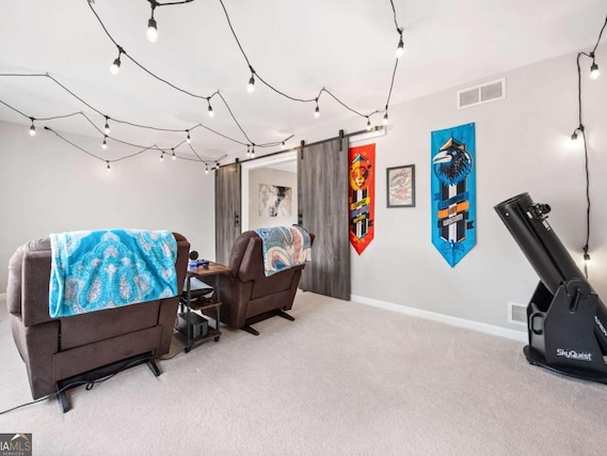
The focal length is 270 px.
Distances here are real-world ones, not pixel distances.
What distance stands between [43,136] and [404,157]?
16.9ft

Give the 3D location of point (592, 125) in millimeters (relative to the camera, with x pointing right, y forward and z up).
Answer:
(2337, 2174, 827)

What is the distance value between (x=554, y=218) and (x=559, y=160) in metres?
0.49

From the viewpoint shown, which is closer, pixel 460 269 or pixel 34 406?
pixel 34 406

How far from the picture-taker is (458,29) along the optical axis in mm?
2004

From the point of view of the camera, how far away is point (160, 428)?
4.79 ft

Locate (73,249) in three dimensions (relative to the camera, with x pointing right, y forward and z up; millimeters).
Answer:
(-1322, 1566, -122)

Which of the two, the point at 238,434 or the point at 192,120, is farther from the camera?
the point at 192,120

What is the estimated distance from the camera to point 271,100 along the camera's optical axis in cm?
324

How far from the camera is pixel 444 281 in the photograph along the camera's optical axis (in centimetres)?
293

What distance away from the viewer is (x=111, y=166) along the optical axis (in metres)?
4.68

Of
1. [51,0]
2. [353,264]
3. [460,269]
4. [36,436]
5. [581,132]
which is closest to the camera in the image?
[36,436]

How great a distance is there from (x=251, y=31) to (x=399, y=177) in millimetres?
2150

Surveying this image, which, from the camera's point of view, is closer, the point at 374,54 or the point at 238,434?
the point at 238,434

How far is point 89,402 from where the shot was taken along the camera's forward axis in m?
1.67

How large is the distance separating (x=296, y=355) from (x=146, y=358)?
114 cm

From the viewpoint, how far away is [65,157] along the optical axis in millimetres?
4224

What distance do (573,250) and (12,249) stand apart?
6.55 metres

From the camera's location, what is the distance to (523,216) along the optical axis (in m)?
2.05

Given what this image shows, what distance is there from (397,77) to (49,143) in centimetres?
495

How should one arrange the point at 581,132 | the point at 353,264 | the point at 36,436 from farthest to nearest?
the point at 353,264, the point at 581,132, the point at 36,436

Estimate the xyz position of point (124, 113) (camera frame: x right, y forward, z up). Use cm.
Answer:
(-233, 355, 149)

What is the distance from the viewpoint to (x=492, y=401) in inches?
65.9
